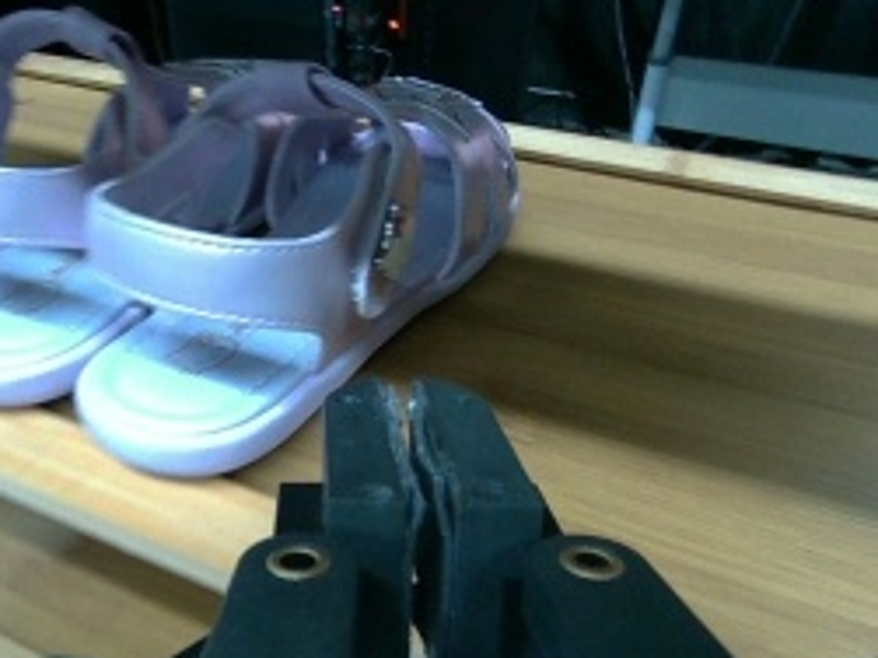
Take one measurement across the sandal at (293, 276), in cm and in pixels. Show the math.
Real span ≈ 6.9 cm
Edges: (176, 141), (364, 358)
Span in the image = √((364 − 176)² + (358 − 141)²) = 287 px
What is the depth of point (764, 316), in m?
0.212
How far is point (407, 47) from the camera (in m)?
2.029
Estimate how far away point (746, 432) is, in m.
0.180
